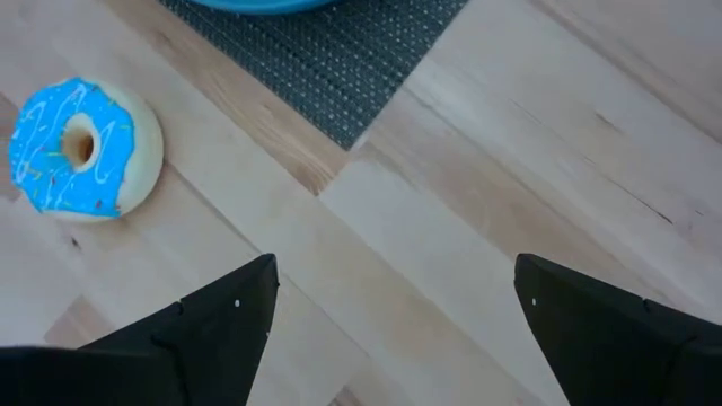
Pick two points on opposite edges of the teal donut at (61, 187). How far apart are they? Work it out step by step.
Physical size ≈ 7.1 cm
Edges: (66, 210), (77, 78)
Size in the image = √((77 - 66)² + (210 - 78)²) = 132 px
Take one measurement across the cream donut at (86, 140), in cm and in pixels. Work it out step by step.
Physical size ≈ 7.6 cm
Edges: (64, 218), (108, 84)
Size in the image = √((108 - 64)² + (218 - 84)²) = 141 px
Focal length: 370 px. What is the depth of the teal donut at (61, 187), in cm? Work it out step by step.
Depth = focal length × physical size / size in the image = 370 × 7.1 / 132 = 19.9 cm
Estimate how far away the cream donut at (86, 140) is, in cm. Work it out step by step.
Depth = focal length × physical size / size in the image = 370 × 7.6 / 141 = 19.9 cm
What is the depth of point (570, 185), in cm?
18.8
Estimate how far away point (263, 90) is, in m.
0.213
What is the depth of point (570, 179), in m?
0.188
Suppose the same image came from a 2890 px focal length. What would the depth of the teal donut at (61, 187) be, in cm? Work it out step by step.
Depth = focal length × physical size / size in the image = 2890 × 7.1 / 132 = 155.4 cm
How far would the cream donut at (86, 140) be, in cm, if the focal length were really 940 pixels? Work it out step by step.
Depth = focal length × physical size / size in the image = 940 × 7.6 / 141 = 50.7 cm
